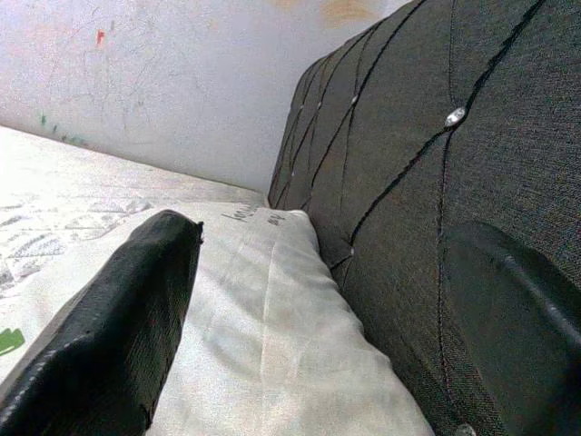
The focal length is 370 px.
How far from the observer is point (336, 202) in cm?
53.5

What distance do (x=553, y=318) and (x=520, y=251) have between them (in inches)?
0.73

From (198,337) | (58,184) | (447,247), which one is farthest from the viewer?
(58,184)

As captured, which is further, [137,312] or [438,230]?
[438,230]

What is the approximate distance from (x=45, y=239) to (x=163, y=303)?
69.4cm

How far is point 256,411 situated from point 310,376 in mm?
41

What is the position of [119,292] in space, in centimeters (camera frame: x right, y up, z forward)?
(-2.9, -1.3, 6.2)

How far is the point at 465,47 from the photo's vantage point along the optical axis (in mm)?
308

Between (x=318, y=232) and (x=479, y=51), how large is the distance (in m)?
0.348

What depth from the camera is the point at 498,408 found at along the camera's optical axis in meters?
0.079

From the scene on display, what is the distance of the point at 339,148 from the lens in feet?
1.920

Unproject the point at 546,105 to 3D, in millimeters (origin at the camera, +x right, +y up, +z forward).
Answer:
(144, 62, 209)

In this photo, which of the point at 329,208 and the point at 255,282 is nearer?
the point at 255,282

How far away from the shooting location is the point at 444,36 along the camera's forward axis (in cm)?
35.0

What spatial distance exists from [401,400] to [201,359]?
12.1 centimetres

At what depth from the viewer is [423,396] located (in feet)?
0.814

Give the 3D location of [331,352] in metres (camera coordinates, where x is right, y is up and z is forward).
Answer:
(0.027, -0.087, 0.239)

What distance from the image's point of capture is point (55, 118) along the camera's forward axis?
1309mm

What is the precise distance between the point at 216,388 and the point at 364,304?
207 mm

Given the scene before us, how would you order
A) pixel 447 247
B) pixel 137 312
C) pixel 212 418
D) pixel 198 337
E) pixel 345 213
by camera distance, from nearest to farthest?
1. pixel 137 312
2. pixel 447 247
3. pixel 212 418
4. pixel 198 337
5. pixel 345 213

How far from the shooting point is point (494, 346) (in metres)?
0.080

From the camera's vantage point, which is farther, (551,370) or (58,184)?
(58,184)

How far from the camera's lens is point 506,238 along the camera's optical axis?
8.5cm
